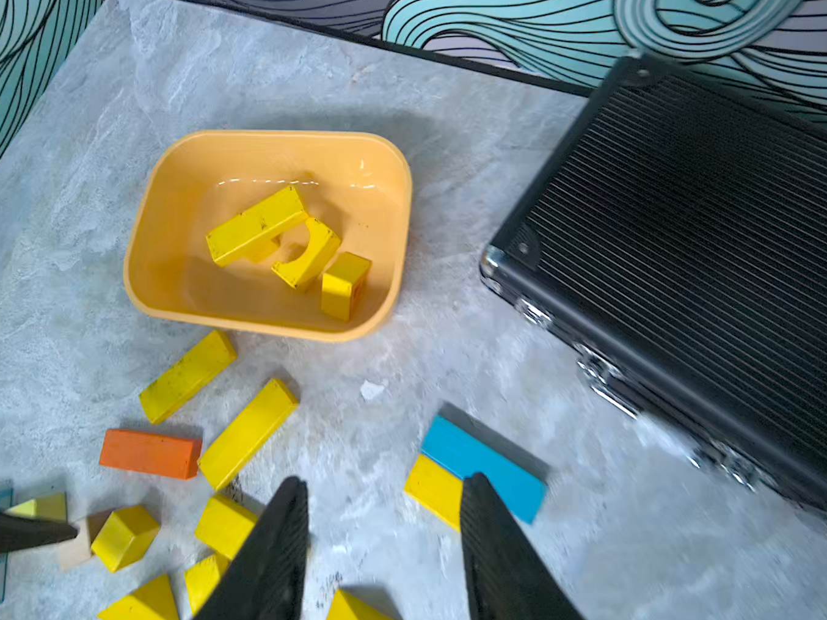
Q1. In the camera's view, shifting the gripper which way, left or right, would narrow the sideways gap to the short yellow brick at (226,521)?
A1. Left

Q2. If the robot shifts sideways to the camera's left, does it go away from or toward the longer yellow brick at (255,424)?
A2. Toward

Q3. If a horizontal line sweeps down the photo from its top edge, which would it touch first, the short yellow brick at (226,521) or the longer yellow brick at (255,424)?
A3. The longer yellow brick

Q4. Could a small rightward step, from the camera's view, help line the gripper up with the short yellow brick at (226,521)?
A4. No

